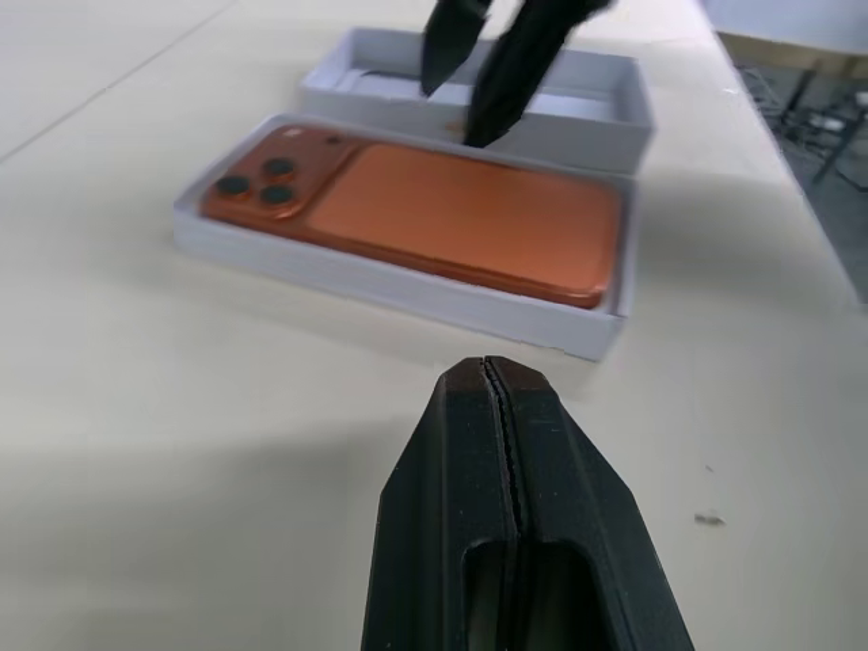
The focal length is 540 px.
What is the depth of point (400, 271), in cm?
18.1
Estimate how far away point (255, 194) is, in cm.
20.0
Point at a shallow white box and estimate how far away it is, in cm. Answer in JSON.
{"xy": [395, 288], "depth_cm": 18.7}
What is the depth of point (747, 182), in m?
0.284
